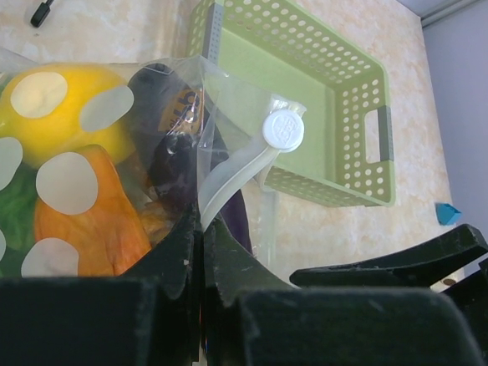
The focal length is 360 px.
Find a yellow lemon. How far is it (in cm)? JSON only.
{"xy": [61, 108], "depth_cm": 17.2}
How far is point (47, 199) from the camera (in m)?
0.163
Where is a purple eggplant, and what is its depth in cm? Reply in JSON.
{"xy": [167, 118], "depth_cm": 15.9}
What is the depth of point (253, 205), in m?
0.430
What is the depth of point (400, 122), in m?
0.680
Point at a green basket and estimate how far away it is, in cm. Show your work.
Location: (256, 34)
Endpoints: (189, 29), (393, 172)
Span in pixels = √((393 − 189)² + (172 − 29)²) = 249 px
Physical span ≈ 30.9 cm
Depth = focal length × physical span ÷ span in pixels = 360 × 30.9 ÷ 249 = 44.7 cm
